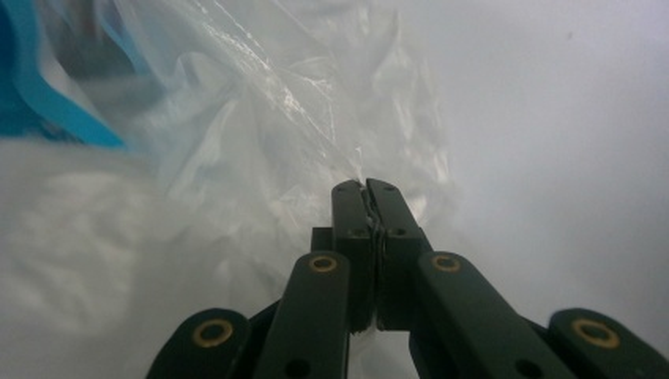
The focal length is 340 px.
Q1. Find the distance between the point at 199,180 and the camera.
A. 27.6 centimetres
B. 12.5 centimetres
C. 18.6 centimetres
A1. B

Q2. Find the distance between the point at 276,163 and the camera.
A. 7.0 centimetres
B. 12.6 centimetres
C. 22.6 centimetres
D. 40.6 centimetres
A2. B

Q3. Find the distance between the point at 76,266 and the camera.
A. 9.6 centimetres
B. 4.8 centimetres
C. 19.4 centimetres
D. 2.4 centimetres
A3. A

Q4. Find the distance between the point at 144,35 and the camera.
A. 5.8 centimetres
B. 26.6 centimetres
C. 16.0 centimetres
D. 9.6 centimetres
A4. C

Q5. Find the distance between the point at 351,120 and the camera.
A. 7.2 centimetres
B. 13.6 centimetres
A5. B

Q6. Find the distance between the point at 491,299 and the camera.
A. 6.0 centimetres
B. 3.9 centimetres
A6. A

